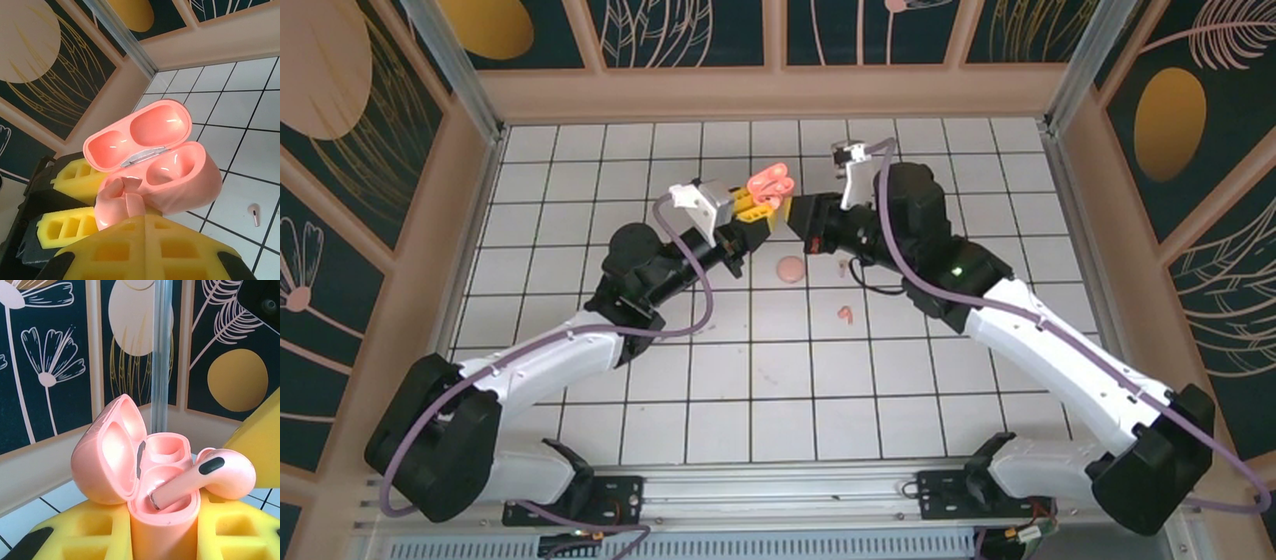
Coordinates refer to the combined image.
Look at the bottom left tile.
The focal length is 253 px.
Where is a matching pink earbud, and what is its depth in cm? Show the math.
Position in the image: (213, 474)
Edge pixels: (166, 482), (254, 470)
Size in pixels = sqrt((254 - 166)^2 + (482 - 470)^2) = 89 px
Physical size: about 2.7 cm
Distance from the camera = focal length * physical size / size in pixels = 253 * 2.7 / 89 = 7.7 cm
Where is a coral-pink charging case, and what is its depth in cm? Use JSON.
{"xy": [163, 525], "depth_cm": 6.8}
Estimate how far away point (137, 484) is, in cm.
8.2
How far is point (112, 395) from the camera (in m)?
0.712
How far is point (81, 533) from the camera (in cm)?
7.3
